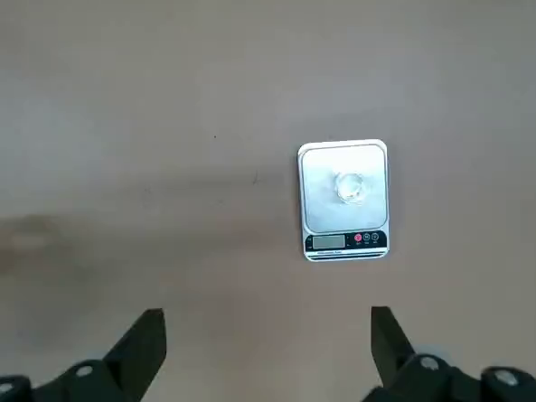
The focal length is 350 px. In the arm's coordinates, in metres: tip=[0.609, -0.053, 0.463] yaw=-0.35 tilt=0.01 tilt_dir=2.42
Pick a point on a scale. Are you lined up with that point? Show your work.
Scale: at (342, 173)
Going straight down, the gripper lands at: (287, 188)
Gap right in the picture ≈ 0.088 m
Gap up in the picture ≈ 0.027 m
Picture right, in the arm's axes = (cos(yaw), sin(yaw)) = (cos(-0.35), sin(-0.35)) = (0.939, -0.343)
Picture up, in the arm's axes = (-sin(yaw), cos(yaw)) = (0.343, 0.939)
Move = gap right * picture right + gap up * picture up = 0.088 * (0.939, -0.343) + 0.027 * (0.343, 0.939) = (0.092, -0.005) m
Goal = tip + move = (0.609, -0.053) + (0.092, -0.005) = (0.701, -0.058) m
Length of the move = sqrt(0.092^2 + (-0.005)^2) = 0.092 m
Lined up (within 0.02 m)? 0.092 >= 0.02, so no
